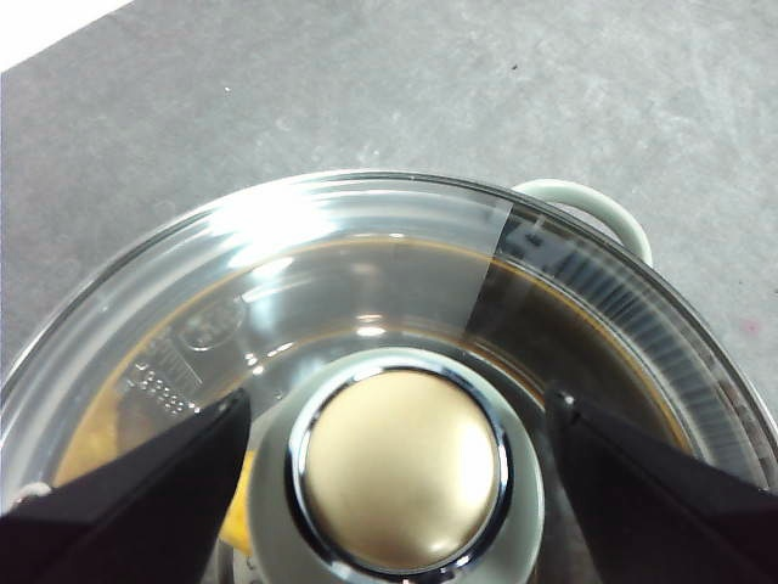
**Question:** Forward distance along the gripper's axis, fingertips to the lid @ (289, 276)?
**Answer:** roughly 0.090m

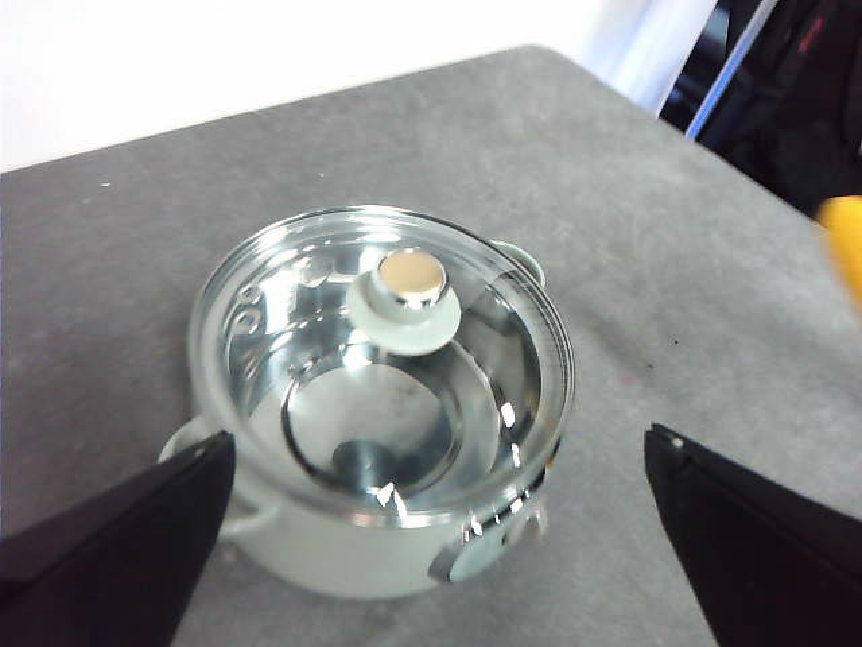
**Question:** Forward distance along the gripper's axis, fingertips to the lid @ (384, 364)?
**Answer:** roughly 0.359m

